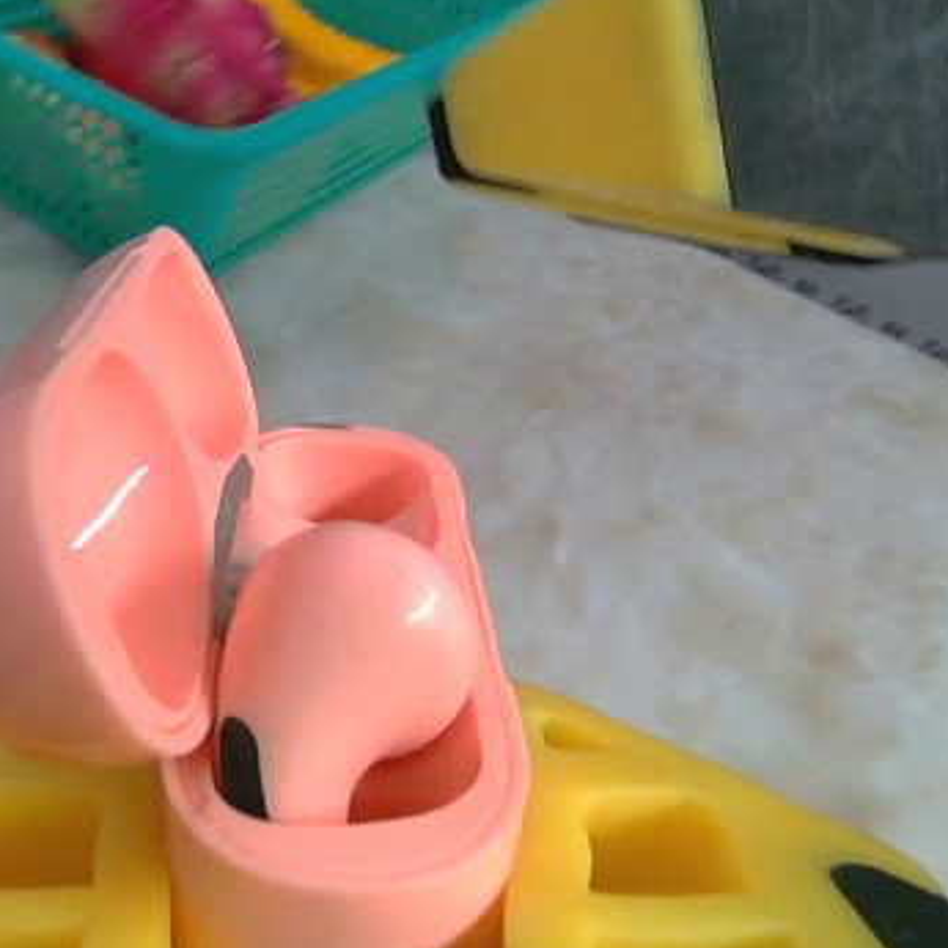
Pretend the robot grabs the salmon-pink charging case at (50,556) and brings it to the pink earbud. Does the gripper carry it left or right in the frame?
right

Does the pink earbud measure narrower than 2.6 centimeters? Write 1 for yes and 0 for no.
1

